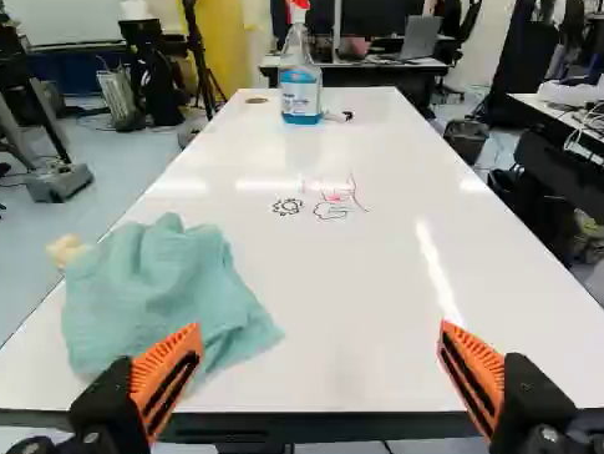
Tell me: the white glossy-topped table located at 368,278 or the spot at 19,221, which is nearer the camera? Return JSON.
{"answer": "white glossy-topped table located at 368,278"}

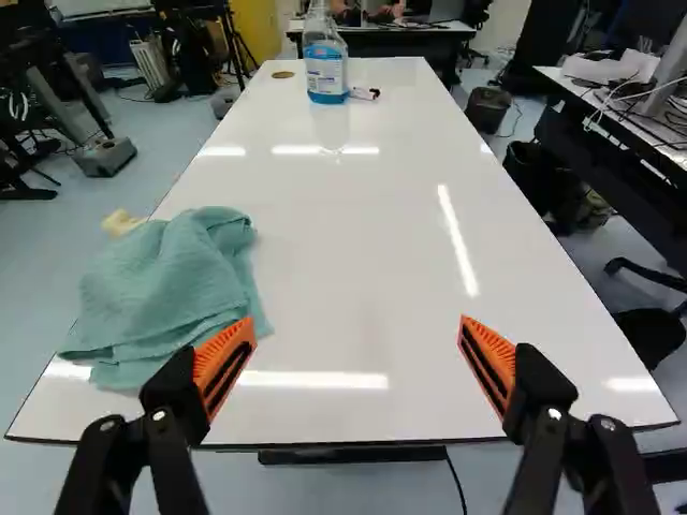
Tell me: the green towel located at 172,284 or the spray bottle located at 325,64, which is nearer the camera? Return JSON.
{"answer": "green towel"}

